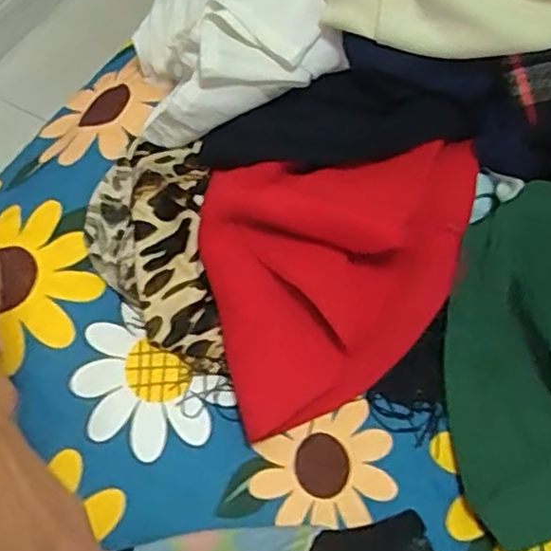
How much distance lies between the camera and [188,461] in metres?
0.491

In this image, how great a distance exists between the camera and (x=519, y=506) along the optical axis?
1.546 ft

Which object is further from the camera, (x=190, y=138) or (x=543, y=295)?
(x=190, y=138)

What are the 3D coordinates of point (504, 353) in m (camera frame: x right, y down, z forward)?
(0.176, 0.058, 0.502)

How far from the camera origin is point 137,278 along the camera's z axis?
520 millimetres

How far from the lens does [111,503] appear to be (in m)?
0.474

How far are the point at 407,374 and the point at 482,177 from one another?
174 mm

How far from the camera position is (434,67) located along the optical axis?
0.499 metres

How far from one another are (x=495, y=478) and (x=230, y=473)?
18.9 centimetres

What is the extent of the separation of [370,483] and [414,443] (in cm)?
4.5

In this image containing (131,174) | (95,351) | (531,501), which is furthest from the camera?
(131,174)

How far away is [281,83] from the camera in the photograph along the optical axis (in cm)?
54.2

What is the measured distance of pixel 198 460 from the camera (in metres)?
0.492

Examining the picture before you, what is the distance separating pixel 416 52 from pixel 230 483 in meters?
0.353

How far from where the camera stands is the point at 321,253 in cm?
50.3

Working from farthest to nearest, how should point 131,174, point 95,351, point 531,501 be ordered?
point 131,174
point 95,351
point 531,501

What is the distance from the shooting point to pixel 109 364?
516mm

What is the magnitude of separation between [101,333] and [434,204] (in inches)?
11.15

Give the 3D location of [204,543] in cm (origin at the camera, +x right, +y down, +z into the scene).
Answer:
(-4.4, 16.8, 44.6)

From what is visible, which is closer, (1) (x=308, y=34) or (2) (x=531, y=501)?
(2) (x=531, y=501)

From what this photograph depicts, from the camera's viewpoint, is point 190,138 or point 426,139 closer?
point 426,139

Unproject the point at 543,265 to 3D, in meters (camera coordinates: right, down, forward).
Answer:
(0.204, -0.009, 0.486)

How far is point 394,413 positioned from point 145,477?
18.6 centimetres
